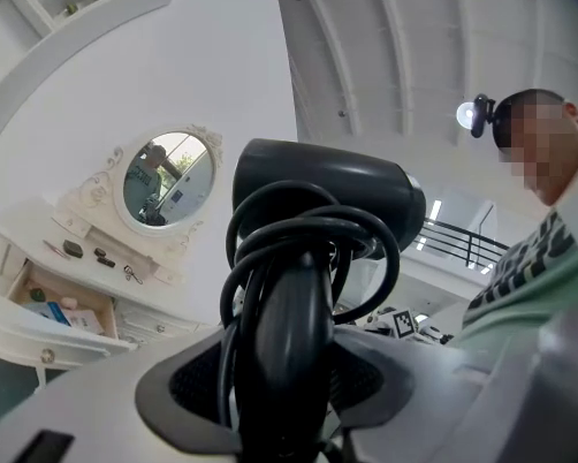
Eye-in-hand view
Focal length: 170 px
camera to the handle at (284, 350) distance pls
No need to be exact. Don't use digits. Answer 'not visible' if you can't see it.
Eight centimetres
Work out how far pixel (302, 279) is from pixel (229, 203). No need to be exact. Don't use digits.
One hundred eighteen centimetres
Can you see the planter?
No
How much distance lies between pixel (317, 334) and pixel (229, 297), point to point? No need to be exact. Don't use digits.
Five centimetres
